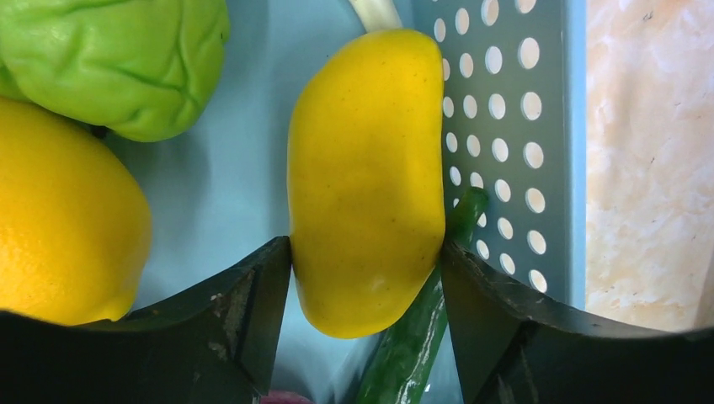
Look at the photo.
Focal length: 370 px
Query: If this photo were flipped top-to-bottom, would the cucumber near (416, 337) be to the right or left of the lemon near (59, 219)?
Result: Right.
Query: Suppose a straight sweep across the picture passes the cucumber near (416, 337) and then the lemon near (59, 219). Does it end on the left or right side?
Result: Left.
